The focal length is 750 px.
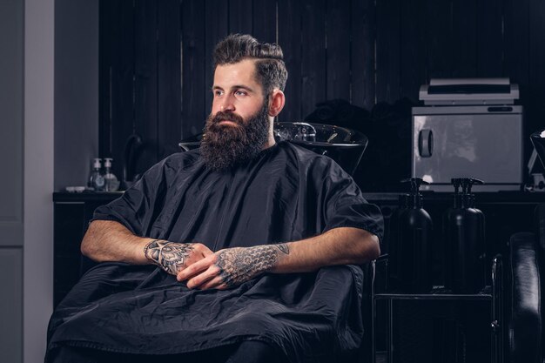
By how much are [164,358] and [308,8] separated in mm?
2168

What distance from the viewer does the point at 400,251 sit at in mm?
2295

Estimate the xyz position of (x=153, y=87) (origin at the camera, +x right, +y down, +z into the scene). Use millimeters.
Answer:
(-554, -438, 3480)

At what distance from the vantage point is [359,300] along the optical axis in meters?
1.93

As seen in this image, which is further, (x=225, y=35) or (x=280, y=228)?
(x=225, y=35)

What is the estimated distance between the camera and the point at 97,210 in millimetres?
2141

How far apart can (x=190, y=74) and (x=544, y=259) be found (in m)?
1.99

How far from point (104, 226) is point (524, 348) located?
114cm

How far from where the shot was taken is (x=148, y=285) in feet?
6.45

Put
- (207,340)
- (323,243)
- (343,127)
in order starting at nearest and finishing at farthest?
1. (207,340)
2. (323,243)
3. (343,127)

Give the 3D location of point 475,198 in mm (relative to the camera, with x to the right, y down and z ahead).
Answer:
(695, 60, 2553)

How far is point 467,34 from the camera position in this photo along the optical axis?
3.30 m

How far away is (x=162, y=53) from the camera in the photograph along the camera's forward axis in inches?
137

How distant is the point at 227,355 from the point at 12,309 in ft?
5.32

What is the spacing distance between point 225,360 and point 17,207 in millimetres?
1671

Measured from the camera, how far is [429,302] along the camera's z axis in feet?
8.41

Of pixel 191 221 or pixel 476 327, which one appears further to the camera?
pixel 476 327

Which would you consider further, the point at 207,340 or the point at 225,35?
the point at 225,35

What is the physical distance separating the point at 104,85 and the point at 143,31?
312mm

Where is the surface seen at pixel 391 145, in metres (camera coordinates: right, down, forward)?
(0.51, -0.15, 3.21)

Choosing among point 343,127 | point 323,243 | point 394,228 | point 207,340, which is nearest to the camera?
point 207,340

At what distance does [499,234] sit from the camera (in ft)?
8.52

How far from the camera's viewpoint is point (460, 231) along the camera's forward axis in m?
2.24
